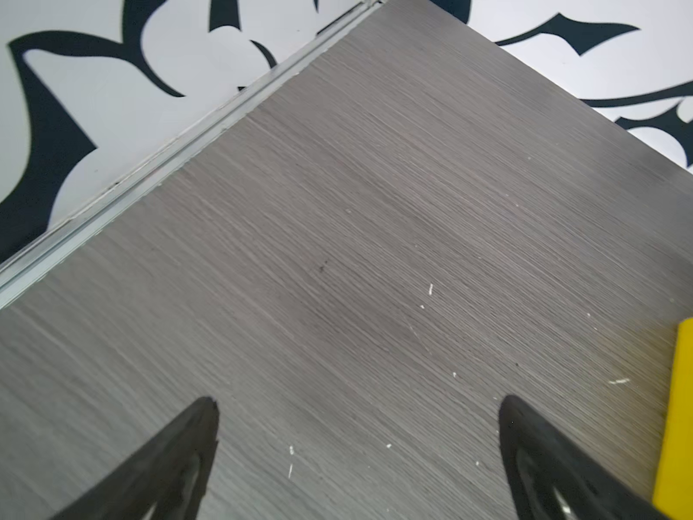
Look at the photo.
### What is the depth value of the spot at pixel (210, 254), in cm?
Roughly 24.5 cm

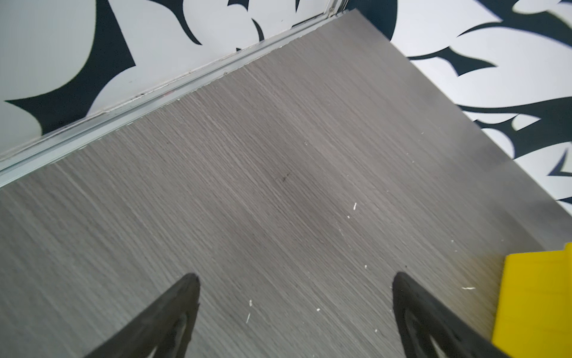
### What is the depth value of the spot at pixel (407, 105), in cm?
Roughly 39.8 cm

